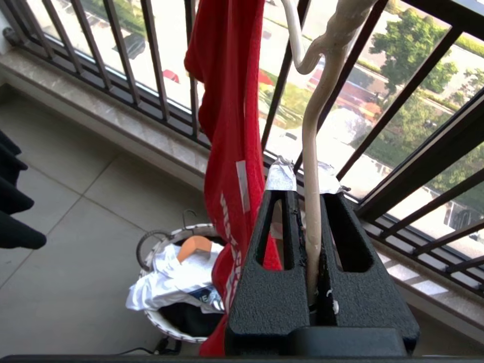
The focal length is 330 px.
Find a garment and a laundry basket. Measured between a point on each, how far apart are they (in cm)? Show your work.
Garment: at (178, 281), depth ≈ 87.5 cm
Laundry basket: at (198, 230), depth ≈ 94.3 cm
Difference across the image ≈ 13.3 cm
Depth difference = 94.3 − 87.5 = 6.8 cm
Total distance = √(difference across the image² + depth difference²) = √(13.3² + 6.8²) = 14.9 cm
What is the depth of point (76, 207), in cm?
118.2
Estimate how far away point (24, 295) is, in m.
1.08
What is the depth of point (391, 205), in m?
0.88
